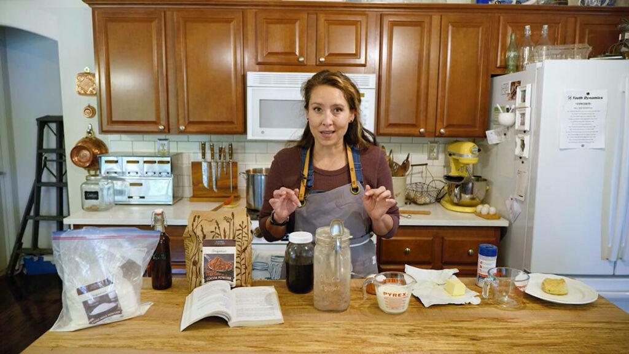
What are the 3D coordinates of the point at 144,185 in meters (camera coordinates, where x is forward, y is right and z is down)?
(2.86, -1.18, 0.06)

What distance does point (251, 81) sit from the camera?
271cm

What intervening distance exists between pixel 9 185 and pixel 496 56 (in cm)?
440

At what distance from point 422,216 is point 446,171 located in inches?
27.3

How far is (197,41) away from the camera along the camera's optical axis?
2.72 meters

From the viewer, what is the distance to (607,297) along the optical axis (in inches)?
93.2

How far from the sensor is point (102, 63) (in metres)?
2.74

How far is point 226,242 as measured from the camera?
1.25 metres

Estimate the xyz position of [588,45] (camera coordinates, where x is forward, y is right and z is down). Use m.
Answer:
(2.49, 1.65, -0.79)

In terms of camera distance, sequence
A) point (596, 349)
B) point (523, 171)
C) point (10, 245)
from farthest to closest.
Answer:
point (10, 245)
point (523, 171)
point (596, 349)

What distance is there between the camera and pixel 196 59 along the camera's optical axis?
2.74 metres

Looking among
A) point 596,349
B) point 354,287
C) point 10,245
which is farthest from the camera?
point 10,245

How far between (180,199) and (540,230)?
2439 mm

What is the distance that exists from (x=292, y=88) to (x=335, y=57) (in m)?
0.36

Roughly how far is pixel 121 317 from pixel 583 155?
2342mm

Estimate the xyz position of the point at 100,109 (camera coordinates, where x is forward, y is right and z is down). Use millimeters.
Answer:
(2783, -1448, -455)

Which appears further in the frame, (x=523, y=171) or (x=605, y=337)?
(x=523, y=171)

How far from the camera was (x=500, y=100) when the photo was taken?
2.68 metres

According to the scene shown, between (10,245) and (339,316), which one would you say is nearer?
(339,316)

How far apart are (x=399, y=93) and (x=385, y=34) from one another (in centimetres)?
40

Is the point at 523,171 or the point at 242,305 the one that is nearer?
the point at 242,305

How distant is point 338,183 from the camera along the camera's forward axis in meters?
1.69

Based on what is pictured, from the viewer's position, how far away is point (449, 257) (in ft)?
8.70
